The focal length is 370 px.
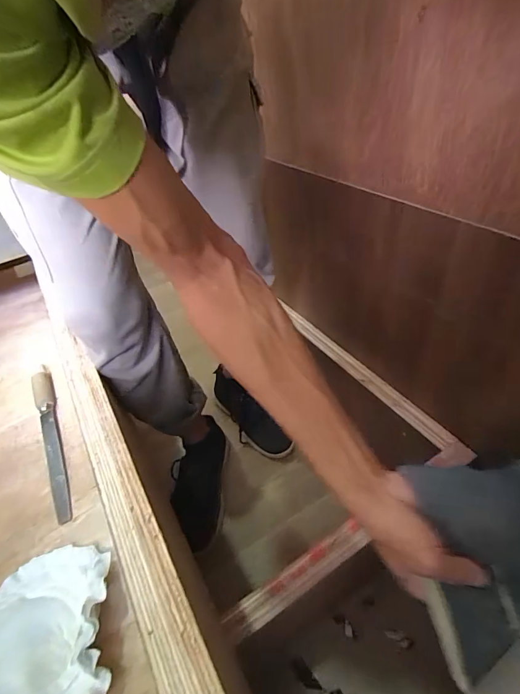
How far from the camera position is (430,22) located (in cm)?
36.6

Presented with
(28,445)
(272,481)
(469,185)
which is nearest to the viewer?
(469,185)

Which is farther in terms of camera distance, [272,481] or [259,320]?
[272,481]

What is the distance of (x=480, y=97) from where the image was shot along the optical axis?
35.6 centimetres

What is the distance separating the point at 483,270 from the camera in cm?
43.5

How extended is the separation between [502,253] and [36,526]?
651 mm

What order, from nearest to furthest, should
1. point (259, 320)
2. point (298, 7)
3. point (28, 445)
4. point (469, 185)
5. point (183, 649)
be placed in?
point (183, 649)
point (259, 320)
point (469, 185)
point (298, 7)
point (28, 445)

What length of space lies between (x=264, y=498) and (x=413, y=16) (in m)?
0.76

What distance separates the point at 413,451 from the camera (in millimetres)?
600

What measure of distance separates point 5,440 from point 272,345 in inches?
20.20

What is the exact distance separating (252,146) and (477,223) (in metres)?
0.30

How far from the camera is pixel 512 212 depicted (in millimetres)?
369

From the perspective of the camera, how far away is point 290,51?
0.55 m

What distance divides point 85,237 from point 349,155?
1.222 ft

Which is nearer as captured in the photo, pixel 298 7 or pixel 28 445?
pixel 298 7

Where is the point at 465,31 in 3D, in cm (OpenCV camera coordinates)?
(19.2, -29.3, 34.3)

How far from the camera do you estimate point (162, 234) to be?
26.5 cm

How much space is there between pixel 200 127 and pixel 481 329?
437 mm

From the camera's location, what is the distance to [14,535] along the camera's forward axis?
478 millimetres

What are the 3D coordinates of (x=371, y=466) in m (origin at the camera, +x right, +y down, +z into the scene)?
(0.100, 0.107, 0.324)

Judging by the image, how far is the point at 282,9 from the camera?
0.53 meters

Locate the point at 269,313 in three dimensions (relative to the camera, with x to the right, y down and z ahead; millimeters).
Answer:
(9, -29, 338)

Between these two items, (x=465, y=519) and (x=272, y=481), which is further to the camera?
(x=272, y=481)
